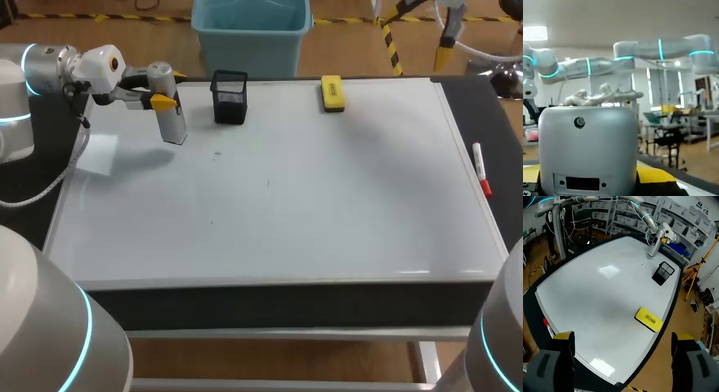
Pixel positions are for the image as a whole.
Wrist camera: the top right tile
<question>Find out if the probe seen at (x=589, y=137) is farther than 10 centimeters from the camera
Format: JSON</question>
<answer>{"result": false}</answer>
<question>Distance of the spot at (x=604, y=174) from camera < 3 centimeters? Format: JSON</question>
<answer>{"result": false}</answer>
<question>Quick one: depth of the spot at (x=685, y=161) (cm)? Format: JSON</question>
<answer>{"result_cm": 261.7}</answer>
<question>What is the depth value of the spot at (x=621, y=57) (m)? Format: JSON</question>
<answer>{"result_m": 0.830}</answer>
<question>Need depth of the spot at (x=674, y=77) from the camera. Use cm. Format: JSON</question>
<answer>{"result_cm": 514.6}</answer>
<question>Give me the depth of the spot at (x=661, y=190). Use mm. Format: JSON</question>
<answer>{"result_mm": 75}</answer>
